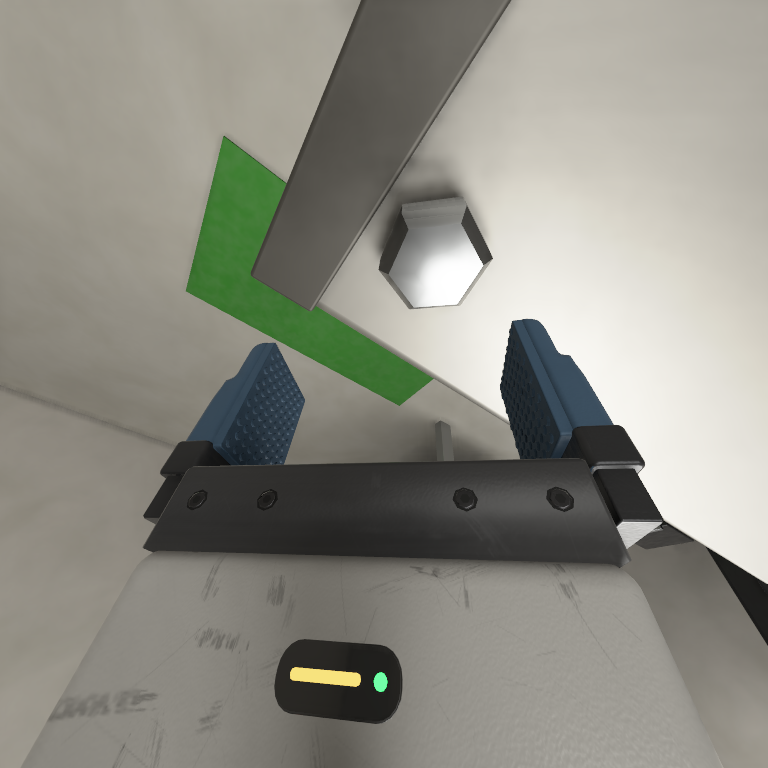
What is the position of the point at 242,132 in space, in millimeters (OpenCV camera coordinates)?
(-396, -705, 824)

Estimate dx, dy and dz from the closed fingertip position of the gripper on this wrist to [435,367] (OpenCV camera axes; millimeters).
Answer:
(43, -7, 136)

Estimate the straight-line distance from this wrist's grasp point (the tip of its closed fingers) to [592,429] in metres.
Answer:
0.078

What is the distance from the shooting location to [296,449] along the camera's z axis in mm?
2031

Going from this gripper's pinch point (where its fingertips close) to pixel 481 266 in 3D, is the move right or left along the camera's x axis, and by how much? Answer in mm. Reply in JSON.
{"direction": "right", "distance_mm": 53}

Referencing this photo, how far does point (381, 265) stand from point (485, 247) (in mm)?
62

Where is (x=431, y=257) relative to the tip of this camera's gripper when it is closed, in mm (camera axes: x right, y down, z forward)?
(24, -65, 38)

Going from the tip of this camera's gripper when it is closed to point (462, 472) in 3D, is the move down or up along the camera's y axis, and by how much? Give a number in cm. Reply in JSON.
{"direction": "down", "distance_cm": 2.7}

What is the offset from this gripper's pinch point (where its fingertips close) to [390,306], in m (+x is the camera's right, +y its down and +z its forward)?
(0.001, -0.051, 0.094)

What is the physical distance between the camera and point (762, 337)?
222mm

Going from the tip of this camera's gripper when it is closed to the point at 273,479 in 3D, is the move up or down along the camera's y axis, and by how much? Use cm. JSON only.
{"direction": "down", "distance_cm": 3.1}

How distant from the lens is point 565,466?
0.200 ft

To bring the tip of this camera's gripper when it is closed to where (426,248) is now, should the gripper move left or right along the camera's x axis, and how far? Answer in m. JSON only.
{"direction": "right", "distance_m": 0.020}

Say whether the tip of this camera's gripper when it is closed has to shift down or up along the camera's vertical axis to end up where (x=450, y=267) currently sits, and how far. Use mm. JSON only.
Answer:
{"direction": "up", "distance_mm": 60}

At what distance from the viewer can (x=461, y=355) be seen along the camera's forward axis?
0.255 meters

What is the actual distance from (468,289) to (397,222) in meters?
0.059

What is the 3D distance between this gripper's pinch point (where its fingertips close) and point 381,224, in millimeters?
107

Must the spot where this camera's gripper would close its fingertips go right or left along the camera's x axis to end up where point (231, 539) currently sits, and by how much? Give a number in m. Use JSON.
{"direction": "left", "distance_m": 0.035}

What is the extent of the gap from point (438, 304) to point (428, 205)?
56 millimetres

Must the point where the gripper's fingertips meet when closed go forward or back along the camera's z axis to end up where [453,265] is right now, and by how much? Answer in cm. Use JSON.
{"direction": "forward", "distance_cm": 4.1}
